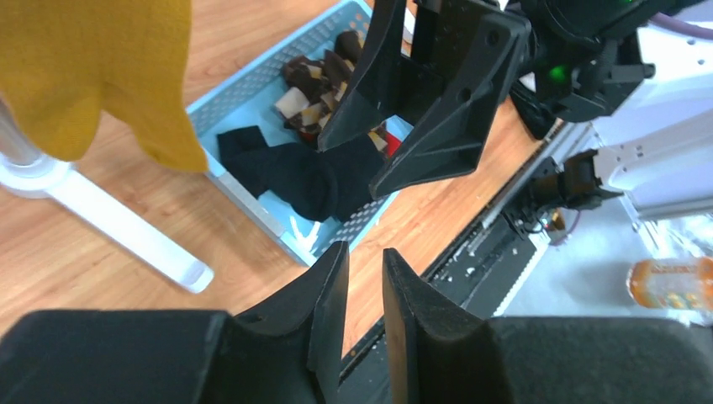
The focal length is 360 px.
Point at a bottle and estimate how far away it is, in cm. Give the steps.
Pixel: (669, 282)
Edges: (670, 258), (670, 308)
Apparent span = 308 − 258 = 50 px
Real span ≈ 9.9 cm
Depth = focal length × real span ÷ apparent span = 360 × 9.9 ÷ 50 = 71.3 cm
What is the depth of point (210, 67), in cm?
43.3
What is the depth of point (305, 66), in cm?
45.0
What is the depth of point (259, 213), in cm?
34.4
